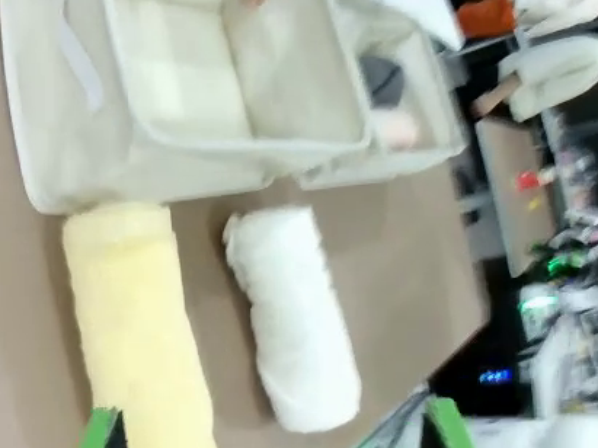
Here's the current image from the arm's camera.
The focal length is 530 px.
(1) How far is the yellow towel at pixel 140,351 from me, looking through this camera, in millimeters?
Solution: 319 millimeters
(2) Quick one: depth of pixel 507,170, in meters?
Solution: 2.009 meters
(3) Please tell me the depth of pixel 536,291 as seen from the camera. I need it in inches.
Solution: 76.1 inches
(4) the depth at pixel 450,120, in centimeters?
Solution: 76.4 centimeters
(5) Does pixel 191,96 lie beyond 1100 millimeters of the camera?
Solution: no
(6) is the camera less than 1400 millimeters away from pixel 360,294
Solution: yes
